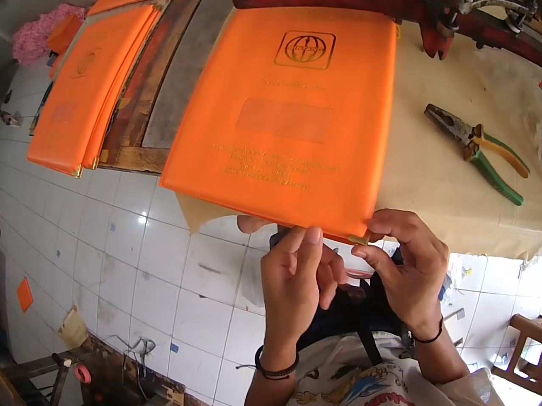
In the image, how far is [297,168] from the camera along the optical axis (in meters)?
0.251

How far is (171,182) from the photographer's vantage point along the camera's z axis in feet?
0.963

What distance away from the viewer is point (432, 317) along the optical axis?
8.62 inches

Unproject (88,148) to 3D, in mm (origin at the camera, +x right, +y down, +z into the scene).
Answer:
(-280, -82, 323)

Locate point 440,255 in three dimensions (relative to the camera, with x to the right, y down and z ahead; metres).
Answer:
(0.149, 0.047, 0.192)

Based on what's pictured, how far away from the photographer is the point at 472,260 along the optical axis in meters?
0.937

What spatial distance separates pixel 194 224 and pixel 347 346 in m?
0.988

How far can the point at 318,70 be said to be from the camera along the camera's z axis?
0.269 m

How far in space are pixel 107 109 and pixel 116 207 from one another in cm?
117.8

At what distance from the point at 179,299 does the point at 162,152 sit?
1060mm

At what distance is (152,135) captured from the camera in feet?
1.087

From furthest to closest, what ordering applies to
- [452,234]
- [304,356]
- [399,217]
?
[304,356], [452,234], [399,217]

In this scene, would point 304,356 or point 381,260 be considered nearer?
point 381,260

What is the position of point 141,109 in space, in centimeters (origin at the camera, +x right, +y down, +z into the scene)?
(-20.0, -14.4, 34.8)

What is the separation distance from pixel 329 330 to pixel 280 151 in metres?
0.372

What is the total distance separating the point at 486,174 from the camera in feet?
0.751

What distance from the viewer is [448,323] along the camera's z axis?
2.956 ft

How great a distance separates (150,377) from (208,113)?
4.857 feet

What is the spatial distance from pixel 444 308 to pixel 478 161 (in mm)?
1025

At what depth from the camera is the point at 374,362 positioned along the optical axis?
0.343 metres

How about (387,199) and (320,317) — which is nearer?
(387,199)

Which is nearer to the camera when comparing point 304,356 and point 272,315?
point 272,315

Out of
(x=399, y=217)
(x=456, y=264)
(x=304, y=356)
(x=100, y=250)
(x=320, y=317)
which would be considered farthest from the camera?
(x=100, y=250)
